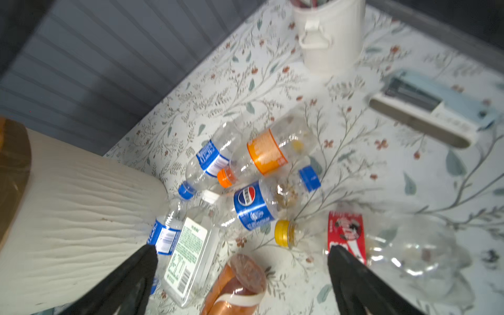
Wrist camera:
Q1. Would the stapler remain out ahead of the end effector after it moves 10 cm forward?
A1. Yes

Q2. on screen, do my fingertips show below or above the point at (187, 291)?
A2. Above

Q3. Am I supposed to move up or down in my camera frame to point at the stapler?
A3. Up

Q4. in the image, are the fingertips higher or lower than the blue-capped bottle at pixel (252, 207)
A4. Lower

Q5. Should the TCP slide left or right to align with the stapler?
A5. Right

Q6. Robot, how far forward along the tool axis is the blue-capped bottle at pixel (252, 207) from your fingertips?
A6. 11.2 cm

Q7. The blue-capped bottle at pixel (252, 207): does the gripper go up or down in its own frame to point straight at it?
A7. Down

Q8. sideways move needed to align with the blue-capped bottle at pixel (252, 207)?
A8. Right: 1.5 cm

